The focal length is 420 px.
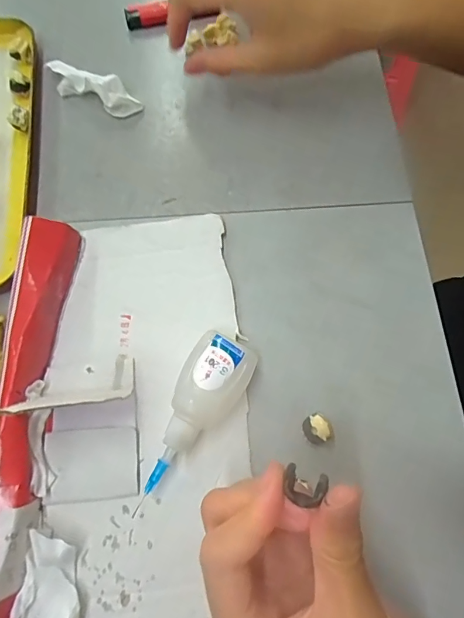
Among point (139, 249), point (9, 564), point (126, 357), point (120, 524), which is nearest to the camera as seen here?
point (9, 564)

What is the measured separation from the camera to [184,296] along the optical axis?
269 millimetres

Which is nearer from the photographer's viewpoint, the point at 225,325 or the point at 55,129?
the point at 225,325

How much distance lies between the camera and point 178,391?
9.18 inches

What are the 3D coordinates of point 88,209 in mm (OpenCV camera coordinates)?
(-101, -70, 296)

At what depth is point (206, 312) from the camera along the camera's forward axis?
26.6 centimetres

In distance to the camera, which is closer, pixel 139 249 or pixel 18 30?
pixel 139 249

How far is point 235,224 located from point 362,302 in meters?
0.100

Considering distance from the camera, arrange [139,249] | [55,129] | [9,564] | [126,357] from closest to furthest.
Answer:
1. [9,564]
2. [126,357]
3. [139,249]
4. [55,129]

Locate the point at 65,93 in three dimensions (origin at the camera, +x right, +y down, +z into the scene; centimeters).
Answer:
(-13.0, -16.8, 32.8)

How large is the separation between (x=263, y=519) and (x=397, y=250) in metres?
0.200

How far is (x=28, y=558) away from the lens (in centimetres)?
21.2

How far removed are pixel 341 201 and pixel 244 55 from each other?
0.377 ft

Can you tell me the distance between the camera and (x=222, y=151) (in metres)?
0.312

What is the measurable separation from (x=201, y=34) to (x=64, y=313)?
248 millimetres

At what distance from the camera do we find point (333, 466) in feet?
0.781

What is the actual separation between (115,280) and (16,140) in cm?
13.5

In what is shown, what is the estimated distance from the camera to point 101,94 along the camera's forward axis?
30.8cm

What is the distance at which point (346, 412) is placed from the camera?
0.250 meters

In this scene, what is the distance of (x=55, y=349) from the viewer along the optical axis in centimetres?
25.9

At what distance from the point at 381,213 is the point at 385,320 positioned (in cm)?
7.8

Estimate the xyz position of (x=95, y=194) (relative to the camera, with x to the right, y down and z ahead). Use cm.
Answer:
(-9.8, -8.2, 30.1)

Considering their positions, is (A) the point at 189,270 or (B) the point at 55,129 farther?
(B) the point at 55,129
